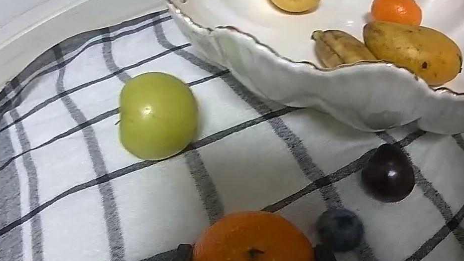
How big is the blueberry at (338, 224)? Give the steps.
Real size ~ 2.0 cm
Edges: (332, 208), (349, 250)
Size in the image = sqrt((349 - 332)**2 + (250 - 208)**2) = 45 px
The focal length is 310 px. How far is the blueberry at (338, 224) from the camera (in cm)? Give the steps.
Depth = focal length * real size / size in the image = 310 * 2.0 / 45 = 13.8 cm
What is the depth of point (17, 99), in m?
0.227
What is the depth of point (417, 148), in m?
0.167
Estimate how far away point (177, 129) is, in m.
0.154
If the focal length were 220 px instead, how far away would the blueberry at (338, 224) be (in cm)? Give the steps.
Depth = focal length * real size / size in the image = 220 * 2.0 / 45 = 9.8 cm
